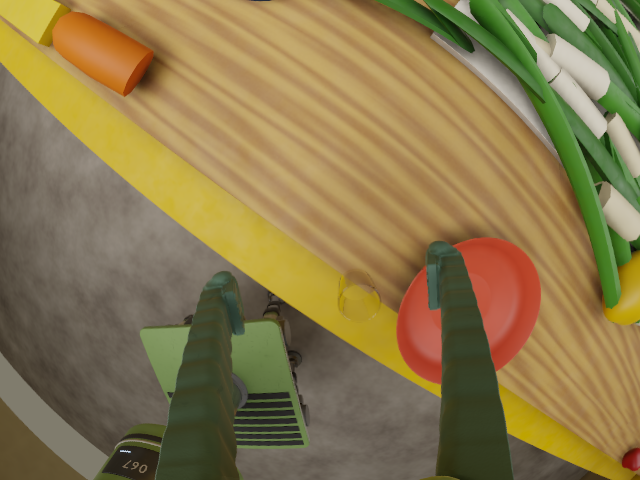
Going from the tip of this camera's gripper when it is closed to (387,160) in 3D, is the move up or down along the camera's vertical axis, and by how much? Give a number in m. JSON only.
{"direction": "up", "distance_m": 0.152}

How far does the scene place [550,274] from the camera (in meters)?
0.477

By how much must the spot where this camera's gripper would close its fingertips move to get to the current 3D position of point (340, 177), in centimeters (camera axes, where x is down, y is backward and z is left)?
(-12.5, -22.7, -2.1)

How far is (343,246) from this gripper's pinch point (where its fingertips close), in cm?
25.1

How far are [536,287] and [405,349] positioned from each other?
245 millimetres

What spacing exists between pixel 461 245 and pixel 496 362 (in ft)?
0.776

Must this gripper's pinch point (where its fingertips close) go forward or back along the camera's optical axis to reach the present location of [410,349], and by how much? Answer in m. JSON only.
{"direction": "forward", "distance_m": 0.242}

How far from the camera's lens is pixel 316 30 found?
410 mm

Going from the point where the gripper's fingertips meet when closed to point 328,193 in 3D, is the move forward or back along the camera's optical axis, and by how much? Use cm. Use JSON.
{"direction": "forward", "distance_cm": 23.2}

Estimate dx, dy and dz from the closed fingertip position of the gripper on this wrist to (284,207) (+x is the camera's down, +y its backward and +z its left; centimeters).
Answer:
(-8.1, -23.9, 6.4)

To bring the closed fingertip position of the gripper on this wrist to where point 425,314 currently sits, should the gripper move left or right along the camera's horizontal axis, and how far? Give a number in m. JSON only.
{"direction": "right", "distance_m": 0.167}

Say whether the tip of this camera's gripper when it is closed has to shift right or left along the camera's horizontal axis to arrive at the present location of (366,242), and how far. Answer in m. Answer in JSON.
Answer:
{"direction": "right", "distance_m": 0.063}

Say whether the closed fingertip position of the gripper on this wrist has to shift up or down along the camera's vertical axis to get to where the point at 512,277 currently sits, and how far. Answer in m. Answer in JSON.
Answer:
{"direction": "down", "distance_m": 0.033}

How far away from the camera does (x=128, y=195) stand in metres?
1.347

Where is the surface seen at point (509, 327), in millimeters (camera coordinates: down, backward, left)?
(158, -472, -343)

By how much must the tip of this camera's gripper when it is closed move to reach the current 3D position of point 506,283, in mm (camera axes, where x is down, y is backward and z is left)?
(44, -235, -314)

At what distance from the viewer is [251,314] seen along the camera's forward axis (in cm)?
144.8

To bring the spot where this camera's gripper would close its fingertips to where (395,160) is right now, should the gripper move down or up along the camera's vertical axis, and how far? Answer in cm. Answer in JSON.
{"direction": "up", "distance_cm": 15.2}

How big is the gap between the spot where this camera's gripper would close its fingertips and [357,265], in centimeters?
25.9

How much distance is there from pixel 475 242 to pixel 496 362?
0.232 metres
